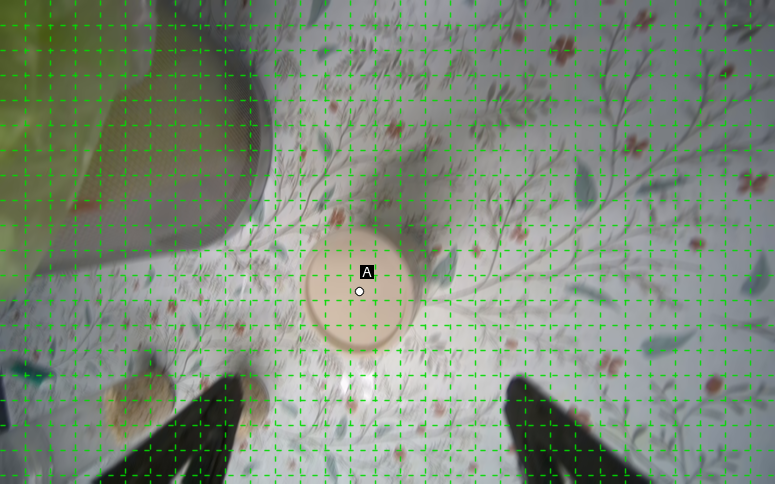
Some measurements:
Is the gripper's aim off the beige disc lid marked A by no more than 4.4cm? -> Yes.
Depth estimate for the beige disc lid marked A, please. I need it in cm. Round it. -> 17
